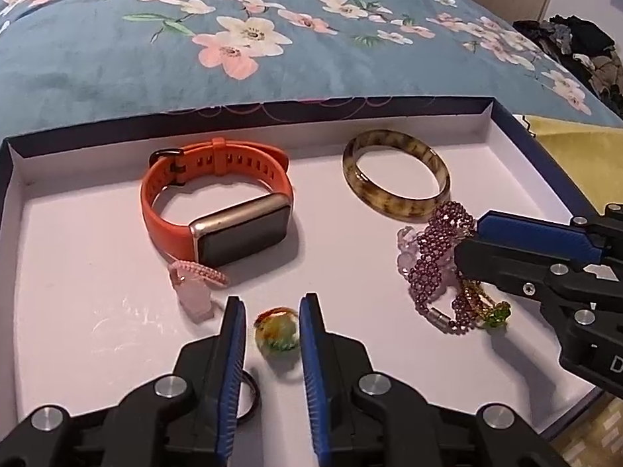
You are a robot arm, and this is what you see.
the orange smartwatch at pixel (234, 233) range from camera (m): 0.157
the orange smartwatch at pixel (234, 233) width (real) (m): 0.064
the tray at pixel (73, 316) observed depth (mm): 144
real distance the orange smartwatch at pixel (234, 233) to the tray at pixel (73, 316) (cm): 7.4
